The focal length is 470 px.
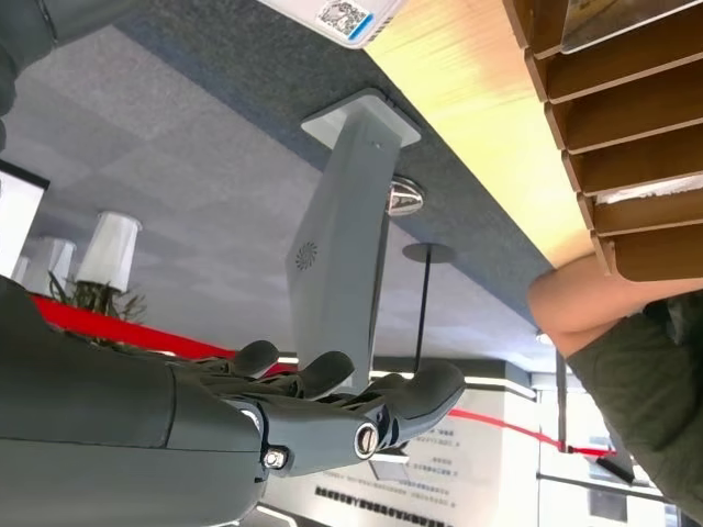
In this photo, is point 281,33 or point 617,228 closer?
point 617,228

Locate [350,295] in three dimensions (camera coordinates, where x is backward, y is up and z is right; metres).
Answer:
(-1.365, -0.093, -0.005)

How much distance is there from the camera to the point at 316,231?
1408mm

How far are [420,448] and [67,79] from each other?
511.1cm

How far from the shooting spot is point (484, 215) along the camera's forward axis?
7.179 ft

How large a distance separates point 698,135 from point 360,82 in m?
1.309

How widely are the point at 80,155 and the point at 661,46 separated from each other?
2329mm

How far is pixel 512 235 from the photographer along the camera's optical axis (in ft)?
7.678

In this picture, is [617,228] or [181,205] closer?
[617,228]

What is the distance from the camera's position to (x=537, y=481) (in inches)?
220.02

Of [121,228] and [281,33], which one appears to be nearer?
[281,33]

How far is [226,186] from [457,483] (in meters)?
4.342

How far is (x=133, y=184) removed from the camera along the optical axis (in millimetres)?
2271

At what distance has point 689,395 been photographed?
0.605 metres

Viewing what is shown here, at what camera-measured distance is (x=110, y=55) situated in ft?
4.640

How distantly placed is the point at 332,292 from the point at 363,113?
58.8 centimetres

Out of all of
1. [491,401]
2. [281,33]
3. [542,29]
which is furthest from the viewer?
[491,401]

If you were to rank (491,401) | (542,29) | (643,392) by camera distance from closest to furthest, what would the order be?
(542,29), (643,392), (491,401)

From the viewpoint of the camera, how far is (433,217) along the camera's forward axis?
7.418 feet

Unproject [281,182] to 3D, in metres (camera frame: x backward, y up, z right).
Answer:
(-2.077, 0.356, -0.311)

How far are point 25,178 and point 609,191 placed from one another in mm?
2751

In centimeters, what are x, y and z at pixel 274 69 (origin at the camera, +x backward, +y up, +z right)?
(-140.4, 58.0, -23.4)

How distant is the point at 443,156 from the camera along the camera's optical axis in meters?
1.766
